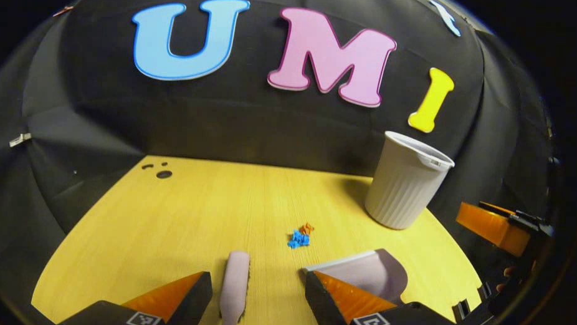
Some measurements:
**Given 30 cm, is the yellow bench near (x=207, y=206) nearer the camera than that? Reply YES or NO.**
NO

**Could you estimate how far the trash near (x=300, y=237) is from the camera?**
It's roughly 39.4 cm from the lens.

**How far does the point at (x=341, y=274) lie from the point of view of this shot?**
Close to 31.7 cm.

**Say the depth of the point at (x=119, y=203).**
Close to 36.6 cm.

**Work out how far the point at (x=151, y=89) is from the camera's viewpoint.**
Maybe 45.2 cm.

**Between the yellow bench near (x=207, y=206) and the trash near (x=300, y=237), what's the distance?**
It comes to 23.5 cm.

